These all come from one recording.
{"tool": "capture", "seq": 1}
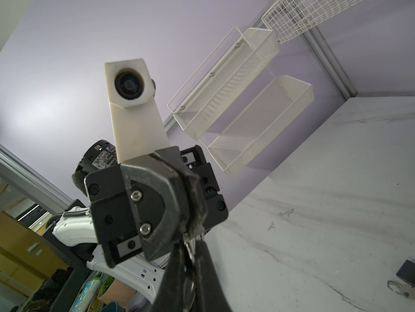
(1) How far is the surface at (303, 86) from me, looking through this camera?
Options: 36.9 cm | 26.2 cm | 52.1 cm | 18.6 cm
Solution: 52.1 cm
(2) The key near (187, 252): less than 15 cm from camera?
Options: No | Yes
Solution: Yes
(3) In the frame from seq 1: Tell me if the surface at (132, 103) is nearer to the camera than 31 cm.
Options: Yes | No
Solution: Yes
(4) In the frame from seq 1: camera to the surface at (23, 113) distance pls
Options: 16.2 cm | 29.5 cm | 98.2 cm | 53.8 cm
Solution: 53.8 cm
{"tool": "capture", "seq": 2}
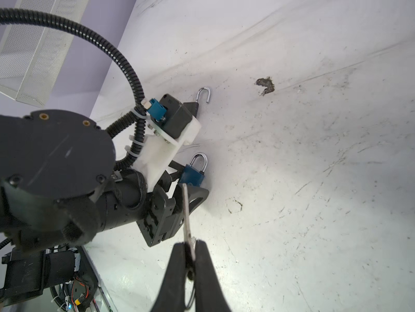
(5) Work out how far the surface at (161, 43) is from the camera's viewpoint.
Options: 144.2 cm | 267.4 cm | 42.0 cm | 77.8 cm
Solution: 42.0 cm
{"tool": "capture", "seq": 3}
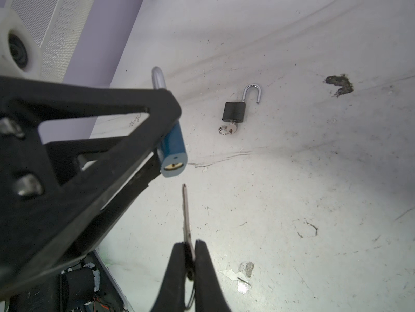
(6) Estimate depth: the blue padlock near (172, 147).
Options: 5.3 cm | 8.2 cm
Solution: 8.2 cm
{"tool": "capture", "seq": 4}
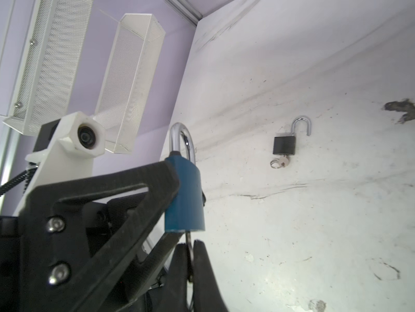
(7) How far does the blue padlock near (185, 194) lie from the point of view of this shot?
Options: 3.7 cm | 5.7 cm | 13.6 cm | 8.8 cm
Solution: 8.8 cm
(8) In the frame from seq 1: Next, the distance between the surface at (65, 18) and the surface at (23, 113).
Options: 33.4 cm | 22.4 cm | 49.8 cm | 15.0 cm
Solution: 33.4 cm
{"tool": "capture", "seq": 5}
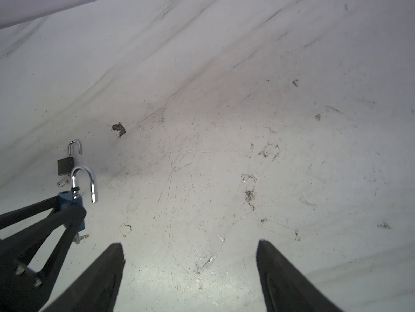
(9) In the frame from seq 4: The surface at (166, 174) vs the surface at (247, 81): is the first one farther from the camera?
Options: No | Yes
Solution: No
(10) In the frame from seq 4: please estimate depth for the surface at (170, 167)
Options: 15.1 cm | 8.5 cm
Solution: 8.5 cm
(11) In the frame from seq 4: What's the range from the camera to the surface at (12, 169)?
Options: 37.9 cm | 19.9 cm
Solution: 37.9 cm
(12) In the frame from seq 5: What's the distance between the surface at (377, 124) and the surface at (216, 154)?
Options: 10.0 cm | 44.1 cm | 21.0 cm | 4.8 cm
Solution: 21.0 cm
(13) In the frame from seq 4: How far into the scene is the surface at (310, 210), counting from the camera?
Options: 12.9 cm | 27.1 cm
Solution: 27.1 cm
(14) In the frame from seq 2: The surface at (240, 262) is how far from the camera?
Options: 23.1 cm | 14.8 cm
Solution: 23.1 cm
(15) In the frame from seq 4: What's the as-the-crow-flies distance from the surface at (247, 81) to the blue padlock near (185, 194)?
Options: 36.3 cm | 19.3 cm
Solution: 36.3 cm
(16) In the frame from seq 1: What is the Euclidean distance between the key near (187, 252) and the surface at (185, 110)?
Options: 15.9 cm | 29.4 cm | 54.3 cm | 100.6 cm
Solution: 54.3 cm
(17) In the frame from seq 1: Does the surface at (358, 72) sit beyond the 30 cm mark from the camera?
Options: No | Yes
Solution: Yes
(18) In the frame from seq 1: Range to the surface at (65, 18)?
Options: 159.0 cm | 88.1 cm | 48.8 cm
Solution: 48.8 cm
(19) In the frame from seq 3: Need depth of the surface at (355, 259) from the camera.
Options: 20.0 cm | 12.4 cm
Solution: 20.0 cm
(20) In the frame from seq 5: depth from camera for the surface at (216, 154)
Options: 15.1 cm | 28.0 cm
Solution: 28.0 cm
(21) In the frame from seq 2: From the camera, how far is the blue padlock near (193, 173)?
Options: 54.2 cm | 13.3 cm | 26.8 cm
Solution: 26.8 cm
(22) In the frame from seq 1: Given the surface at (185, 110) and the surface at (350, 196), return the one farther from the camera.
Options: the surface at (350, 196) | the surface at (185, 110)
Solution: the surface at (185, 110)
